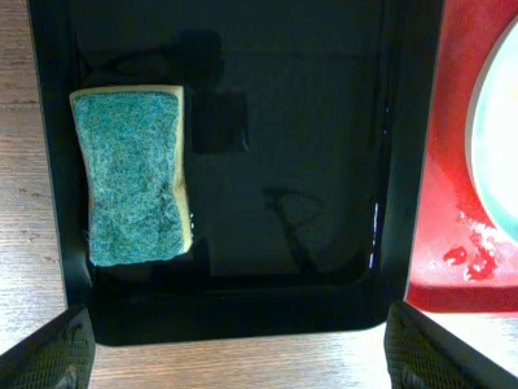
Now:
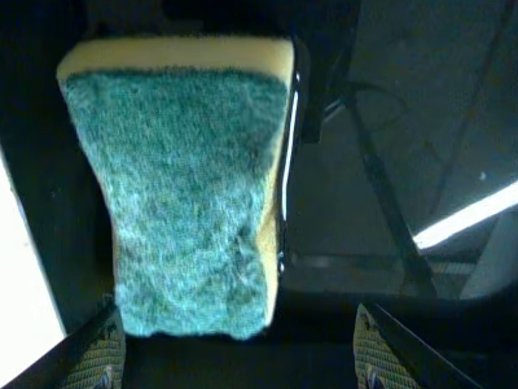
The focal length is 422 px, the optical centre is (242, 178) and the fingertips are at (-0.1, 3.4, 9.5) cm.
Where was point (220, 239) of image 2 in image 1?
[152, 187]
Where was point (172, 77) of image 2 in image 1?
[125, 93]
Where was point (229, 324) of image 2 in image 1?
[161, 251]
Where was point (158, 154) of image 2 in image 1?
[119, 132]
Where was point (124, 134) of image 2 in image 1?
[102, 123]
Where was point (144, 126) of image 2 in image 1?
[112, 118]
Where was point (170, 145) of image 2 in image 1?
[124, 127]
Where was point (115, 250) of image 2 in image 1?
[91, 205]
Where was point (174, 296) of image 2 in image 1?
[126, 228]
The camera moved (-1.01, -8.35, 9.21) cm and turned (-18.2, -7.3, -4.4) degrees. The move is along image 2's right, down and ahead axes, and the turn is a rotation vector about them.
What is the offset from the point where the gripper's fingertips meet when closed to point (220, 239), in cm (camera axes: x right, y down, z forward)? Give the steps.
Same point in image 1: (152, 187)
Lens distortion: small
Corrected for the turn = (152, 187) rotated by (18.2, 7.3, 4.4) degrees = (209, 45)
Disparity in y = 45 - 239 = -194 px
Pixels from centre = 45 - 178 = -133 px
Depth = (focal length * move down - pixels from centre * move ahead) / disparity = (422 * (-8.35) - (-133) * 9.21) / (-194) = (-3523.7 - (-1224.93)) / (-194) = -2298.77 / (-194) = 11.8 cm
Right of the camera = (x - centre x) * depth / focal length = (220 - 242) * 11.8 / 422 = -0.6 cm
Down from the camera = (y - centre y) * depth / focal length = (239 - 178) * 11.8 / 422 = 1.7 cm
Offset = (right, down, depth) - fingertips = (-0.6, 1.7, 11.8) - (-0.1, 3.4, 9.5) = (-0.5, -1.7, 2.3) cm
Is that point where the fingertips would close? no
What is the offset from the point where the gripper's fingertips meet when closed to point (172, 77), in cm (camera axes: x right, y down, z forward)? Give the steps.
Same point in image 1: (125, 93)
Lens distortion: small
Corrected for the turn = (125, 93) rotated by (18.2, 7.3, 4.4) degrees = (183, -65)
Disparity in y = -65 - 77 = -142 px
Pixels from centre = -65 - 178 = -243 px
Depth = (focal length * move down - pixels from centre * move ahead) / disparity = (422 * (-8.35) - (-243) * 9.21) / (-142) = (-3523.7 - (-2238.03)) / (-142) = -1285.67 / (-142) = 9.1 cm
Right of the camera = (x - centre x) * depth / focal length = (172 - 242) * 9.1 / 422 = -1.5 cm
Down from the camera = (y - centre y) * depth / focal length = (77 - 178) * 9.1 / 422 = -2.2 cm
Offset = (right, down, depth) - fingertips = (-1.5, -2.2, 9.1) - (-0.1, 3.4, 9.5) = (-1.4, -5.6, -0.4) cm
Is that point where the fingertips would close? no
